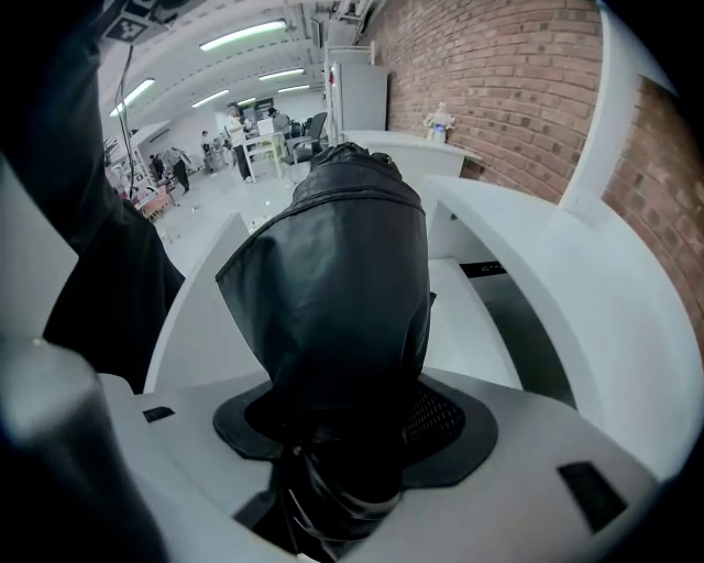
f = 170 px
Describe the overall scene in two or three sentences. A fisheye view looks out over a large white room with strip lights on the ceiling and a brick wall on the right. A black, leathery-looking covered object fills the middle of the view, with pale curved panels around it. People, tables and equipment can be seen in the background on the left.
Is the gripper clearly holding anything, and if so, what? Nothing that can be clearly seen
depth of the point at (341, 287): Looks like 6.4 cm.
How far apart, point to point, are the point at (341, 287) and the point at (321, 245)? I get 1.8 cm.
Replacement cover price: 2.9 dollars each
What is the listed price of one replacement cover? 2.9 dollars
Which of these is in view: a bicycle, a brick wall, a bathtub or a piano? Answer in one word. Wall
